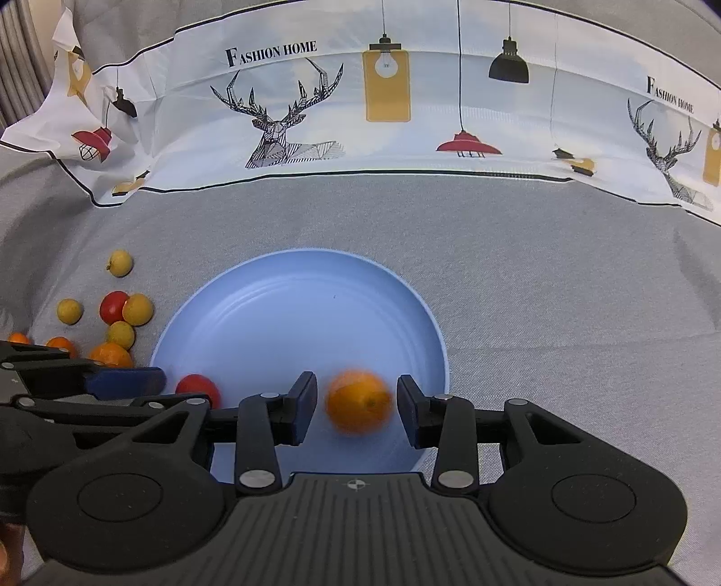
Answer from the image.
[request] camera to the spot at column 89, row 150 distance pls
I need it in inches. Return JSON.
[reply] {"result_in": 12.7}
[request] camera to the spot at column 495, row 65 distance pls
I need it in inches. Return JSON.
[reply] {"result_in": 13.4}
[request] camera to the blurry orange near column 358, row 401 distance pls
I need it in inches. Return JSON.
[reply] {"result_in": 6.2}
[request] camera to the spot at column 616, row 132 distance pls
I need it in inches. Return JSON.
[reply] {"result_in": 13.9}
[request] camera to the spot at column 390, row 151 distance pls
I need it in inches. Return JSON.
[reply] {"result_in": 14.6}
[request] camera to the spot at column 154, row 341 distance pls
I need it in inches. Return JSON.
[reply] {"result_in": 9.6}
